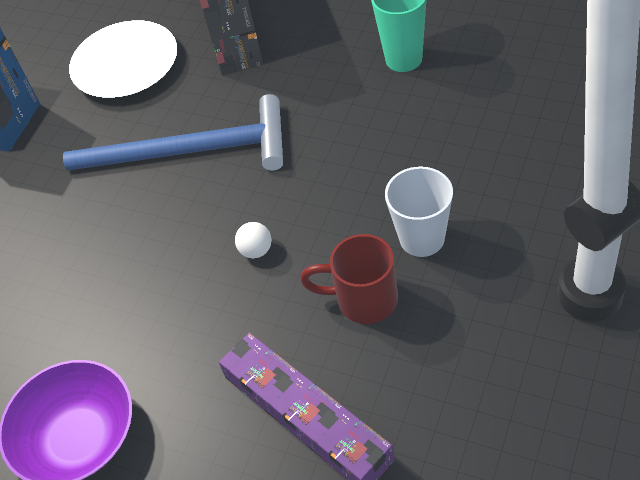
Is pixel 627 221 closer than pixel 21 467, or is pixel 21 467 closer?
pixel 627 221

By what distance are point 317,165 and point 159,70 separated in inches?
11.55

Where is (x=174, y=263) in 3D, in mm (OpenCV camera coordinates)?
(-175, 28, 1130)

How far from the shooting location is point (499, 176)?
3.750 feet

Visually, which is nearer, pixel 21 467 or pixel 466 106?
pixel 21 467

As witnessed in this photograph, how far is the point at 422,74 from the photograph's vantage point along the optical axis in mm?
1263

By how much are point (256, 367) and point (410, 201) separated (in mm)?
268

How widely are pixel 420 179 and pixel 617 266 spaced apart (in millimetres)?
234

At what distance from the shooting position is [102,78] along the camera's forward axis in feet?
4.383

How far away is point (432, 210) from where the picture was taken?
109.5cm

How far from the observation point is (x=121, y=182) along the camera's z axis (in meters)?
1.219

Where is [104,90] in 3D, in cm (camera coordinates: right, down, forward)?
(-30.0, -20.8, 131.0)

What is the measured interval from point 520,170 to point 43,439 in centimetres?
63.2

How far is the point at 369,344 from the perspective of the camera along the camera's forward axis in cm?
102.9

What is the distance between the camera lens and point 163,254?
1140 mm

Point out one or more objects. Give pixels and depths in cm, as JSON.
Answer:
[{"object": "box", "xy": [307, 411], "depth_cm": 95.0}]

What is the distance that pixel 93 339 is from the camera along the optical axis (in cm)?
108.1

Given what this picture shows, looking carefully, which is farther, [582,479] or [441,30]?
[441,30]
